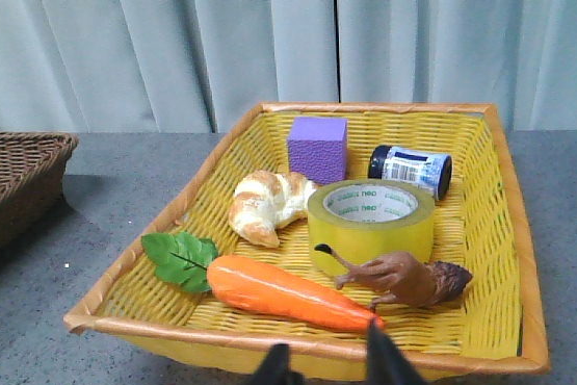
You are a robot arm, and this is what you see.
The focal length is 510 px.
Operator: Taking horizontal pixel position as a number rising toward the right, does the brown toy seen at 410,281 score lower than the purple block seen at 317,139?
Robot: no
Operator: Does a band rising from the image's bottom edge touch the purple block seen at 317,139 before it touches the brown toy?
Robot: no
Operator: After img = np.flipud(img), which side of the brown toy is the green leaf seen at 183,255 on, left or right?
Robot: left
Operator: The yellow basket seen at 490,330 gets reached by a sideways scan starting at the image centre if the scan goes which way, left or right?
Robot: right
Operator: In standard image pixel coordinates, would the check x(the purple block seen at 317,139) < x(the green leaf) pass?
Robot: no
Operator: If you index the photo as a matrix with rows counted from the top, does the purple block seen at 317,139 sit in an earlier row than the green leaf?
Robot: yes
